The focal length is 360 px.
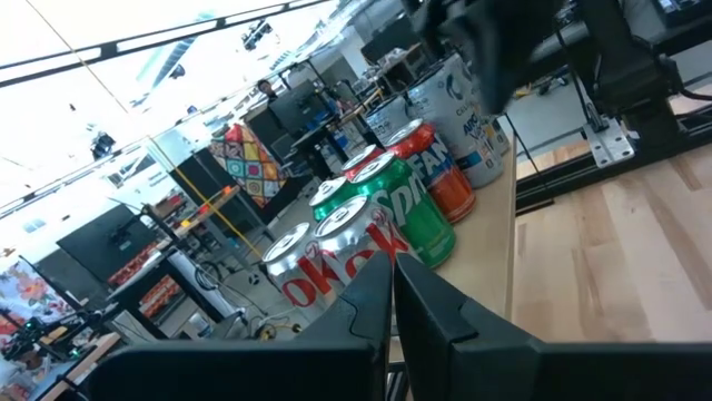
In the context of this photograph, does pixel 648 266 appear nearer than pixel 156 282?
Yes

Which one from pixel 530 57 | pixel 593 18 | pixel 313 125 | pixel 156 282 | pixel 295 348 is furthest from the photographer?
pixel 313 125

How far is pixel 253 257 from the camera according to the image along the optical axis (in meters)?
4.268

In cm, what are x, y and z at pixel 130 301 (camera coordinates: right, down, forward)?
(-179.4, 76.5, 280.2)

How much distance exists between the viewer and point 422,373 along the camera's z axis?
75mm

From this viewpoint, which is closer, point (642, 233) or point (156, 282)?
point (642, 233)

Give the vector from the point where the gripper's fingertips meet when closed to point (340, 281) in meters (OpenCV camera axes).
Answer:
(-0.026, 0.048, 0.206)

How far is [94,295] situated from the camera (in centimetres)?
267.0

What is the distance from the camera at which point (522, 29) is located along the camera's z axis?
0.783ft

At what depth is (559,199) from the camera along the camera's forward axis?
0.592m

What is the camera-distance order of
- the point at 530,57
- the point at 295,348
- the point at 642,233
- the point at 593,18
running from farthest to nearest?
the point at 593,18 > the point at 642,233 > the point at 530,57 > the point at 295,348

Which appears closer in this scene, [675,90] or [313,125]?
[675,90]

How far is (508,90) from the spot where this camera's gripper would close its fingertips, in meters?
0.203

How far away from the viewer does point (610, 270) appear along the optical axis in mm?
424

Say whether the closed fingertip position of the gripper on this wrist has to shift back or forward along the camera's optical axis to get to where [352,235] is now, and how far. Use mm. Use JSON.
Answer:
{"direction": "forward", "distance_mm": 166}

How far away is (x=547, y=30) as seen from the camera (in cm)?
23.9

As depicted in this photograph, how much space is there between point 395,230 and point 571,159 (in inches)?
19.29

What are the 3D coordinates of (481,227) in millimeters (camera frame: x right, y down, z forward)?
(132, 26, 389)

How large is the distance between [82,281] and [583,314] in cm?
322.2

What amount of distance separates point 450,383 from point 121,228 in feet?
11.186

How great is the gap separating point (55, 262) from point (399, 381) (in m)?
3.208

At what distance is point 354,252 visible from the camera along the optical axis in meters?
0.276

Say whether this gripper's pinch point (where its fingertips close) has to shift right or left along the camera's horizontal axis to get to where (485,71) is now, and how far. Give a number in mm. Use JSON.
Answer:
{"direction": "right", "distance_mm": 79}

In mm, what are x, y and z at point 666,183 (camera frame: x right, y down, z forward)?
(414, -28, 480)

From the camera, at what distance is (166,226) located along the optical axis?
2998mm

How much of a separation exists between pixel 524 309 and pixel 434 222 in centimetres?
19.8

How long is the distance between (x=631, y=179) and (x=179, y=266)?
3339mm
